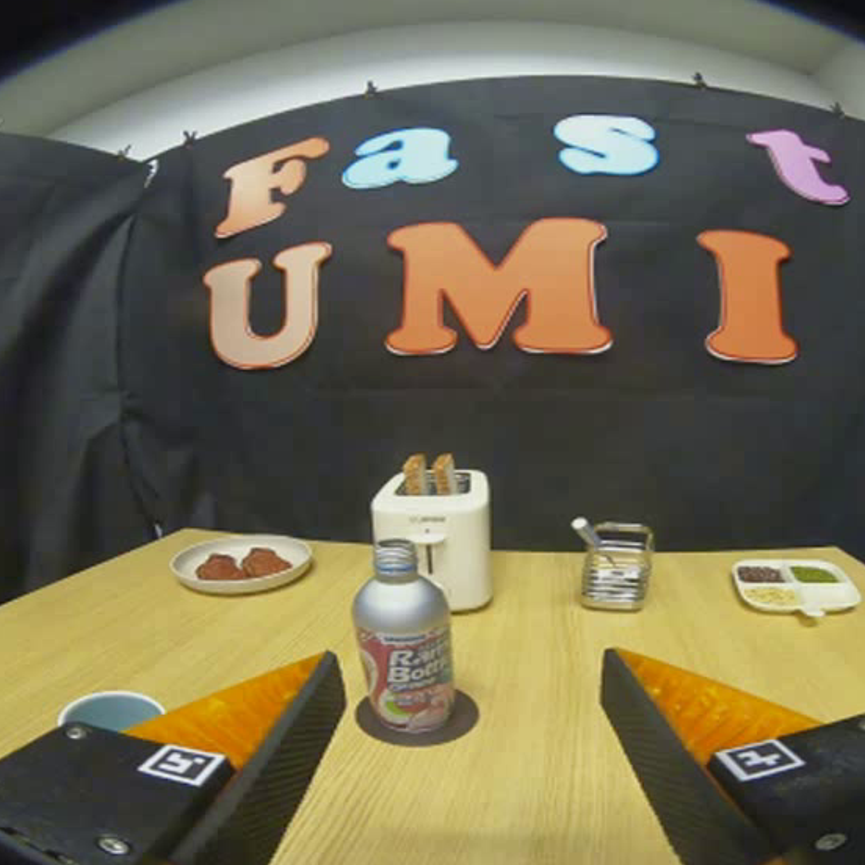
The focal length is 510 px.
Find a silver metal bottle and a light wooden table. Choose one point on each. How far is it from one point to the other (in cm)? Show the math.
Silver metal bottle: at (403, 657), depth: about 33.0 cm
Light wooden table: at (524, 826), depth: about 24.7 cm
Difference across the image: about 14.3 cm
Depth difference = 33.0 - 24.7 = 8.3 cm
Total distance = sqrt(difference across the image^2 + depth difference^2) = sqrt(14.3^2 + 8.3^2) = 16.5 cm
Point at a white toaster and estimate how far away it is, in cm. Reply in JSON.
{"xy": [436, 538], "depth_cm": 58.5}
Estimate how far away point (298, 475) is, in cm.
95.3
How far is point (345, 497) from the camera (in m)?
0.939
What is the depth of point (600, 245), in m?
0.743
